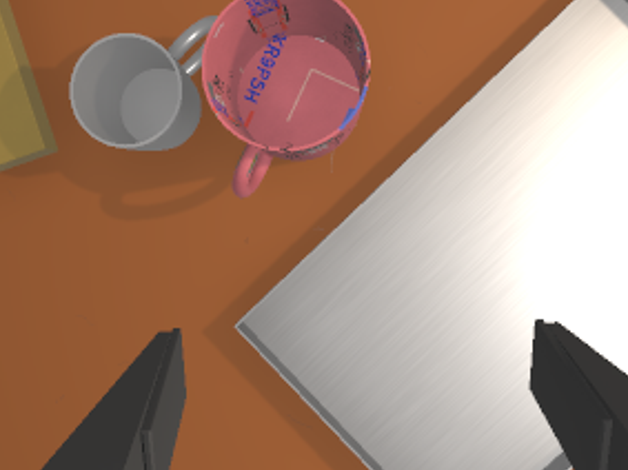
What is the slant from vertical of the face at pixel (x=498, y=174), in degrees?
~90°
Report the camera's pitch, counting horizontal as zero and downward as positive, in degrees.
~87°
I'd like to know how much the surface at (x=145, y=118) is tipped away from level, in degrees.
~0°
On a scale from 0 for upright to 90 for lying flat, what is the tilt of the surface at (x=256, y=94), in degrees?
~90°
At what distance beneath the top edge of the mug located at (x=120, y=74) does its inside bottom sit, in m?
~0.089 m
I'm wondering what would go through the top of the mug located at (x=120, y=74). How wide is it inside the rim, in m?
~0.069 m
